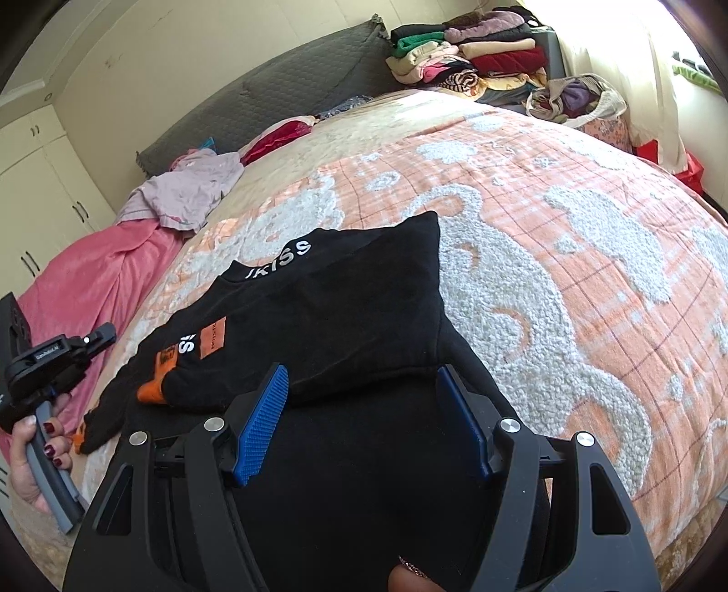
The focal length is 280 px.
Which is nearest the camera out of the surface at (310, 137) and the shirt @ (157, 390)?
The shirt @ (157, 390)
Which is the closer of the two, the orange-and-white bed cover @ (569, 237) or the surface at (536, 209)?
The orange-and-white bed cover @ (569, 237)
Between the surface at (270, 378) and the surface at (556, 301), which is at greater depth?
The surface at (556, 301)
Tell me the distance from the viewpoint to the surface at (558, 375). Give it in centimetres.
About 13.2 centimetres
